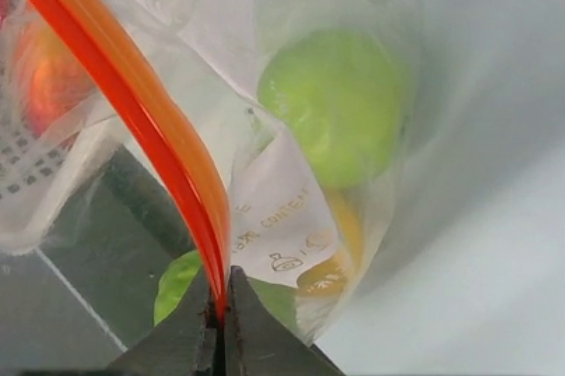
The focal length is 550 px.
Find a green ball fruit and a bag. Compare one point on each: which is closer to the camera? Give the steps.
Green ball fruit: at (330, 85), depth ≈ 27.3 cm
Bag: at (95, 60), depth ≈ 9.8 cm
Compare the depths: 9.8 < 27.3
Closer: bag
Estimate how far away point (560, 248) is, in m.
0.284
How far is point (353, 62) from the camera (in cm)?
27.7
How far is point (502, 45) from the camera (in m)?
0.269
